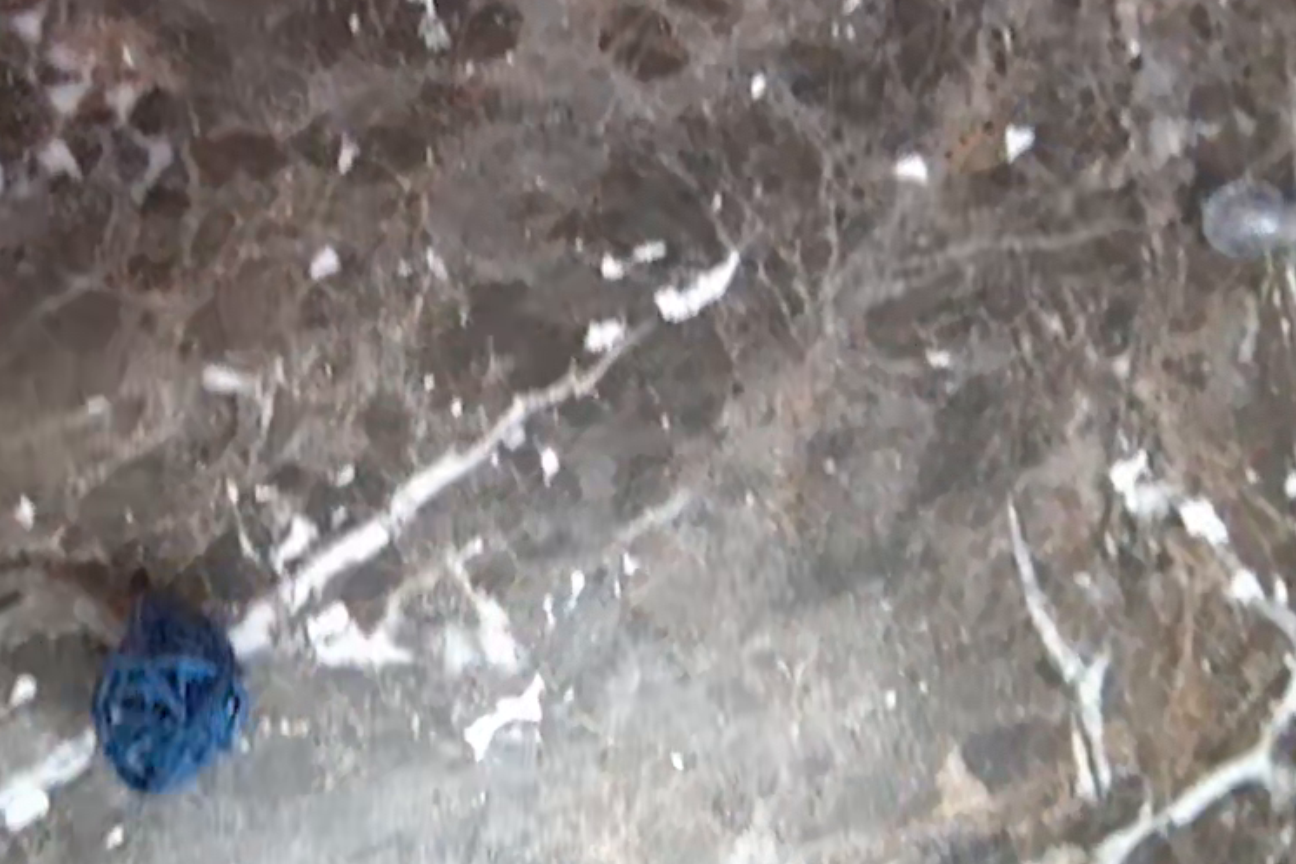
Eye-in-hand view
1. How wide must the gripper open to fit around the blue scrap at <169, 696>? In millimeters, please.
Just about 25 mm.
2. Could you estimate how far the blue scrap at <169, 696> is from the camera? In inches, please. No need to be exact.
8 in.
